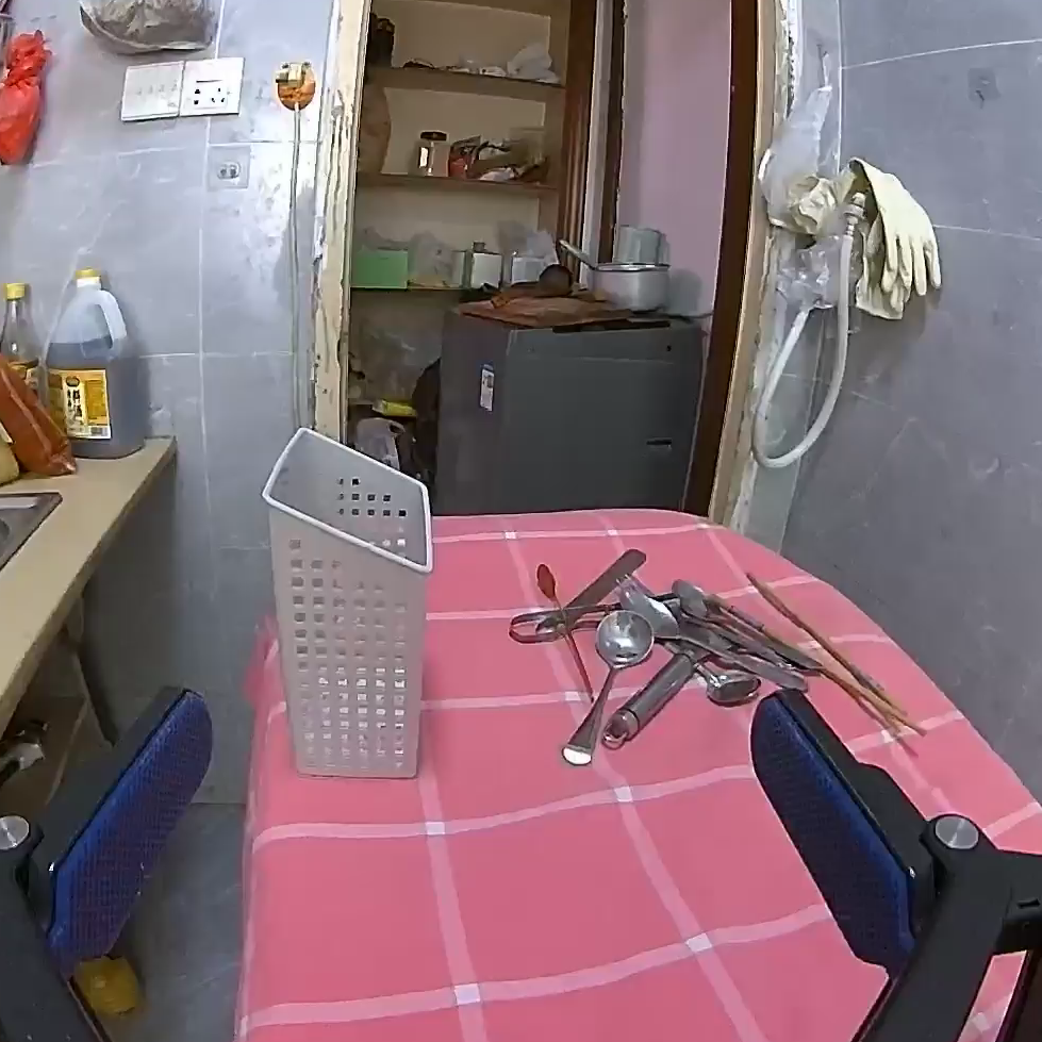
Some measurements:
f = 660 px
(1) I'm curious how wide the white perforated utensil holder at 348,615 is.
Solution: 71 mm
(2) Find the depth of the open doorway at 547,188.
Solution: 2093 mm
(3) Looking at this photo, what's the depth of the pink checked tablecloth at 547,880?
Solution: 273 mm
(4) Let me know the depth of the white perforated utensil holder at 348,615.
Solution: 300 mm
